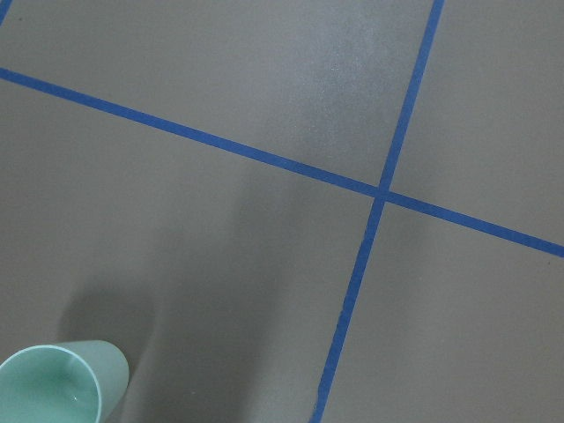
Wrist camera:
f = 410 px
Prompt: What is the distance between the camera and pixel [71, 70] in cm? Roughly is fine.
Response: About 38 cm.

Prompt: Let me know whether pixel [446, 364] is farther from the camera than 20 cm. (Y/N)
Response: Y

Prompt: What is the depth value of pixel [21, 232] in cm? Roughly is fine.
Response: The camera is 36 cm from pixel [21, 232].

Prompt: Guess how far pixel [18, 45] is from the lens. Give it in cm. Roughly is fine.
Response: Estimated at 39 cm.

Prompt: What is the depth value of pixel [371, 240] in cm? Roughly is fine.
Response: 37 cm.

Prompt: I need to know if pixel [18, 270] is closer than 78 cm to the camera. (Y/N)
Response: Y

